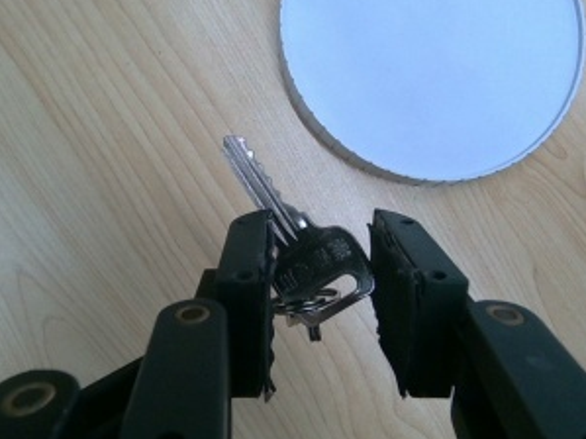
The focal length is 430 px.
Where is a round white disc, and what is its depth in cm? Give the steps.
Position in the image: (432, 73)
Edges: (289, 84), (577, 84)
Size in the image = 577 - 289 = 288 px
Actual size ≈ 16.1 cm
Distance = focal length · actual size / size in the image = 430 · 16.1 / 288 = 24.0 cm
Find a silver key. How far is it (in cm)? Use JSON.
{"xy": [322, 255], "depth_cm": 10.1}
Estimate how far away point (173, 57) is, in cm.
23.0
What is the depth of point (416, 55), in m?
0.23
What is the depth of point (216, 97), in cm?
23.0
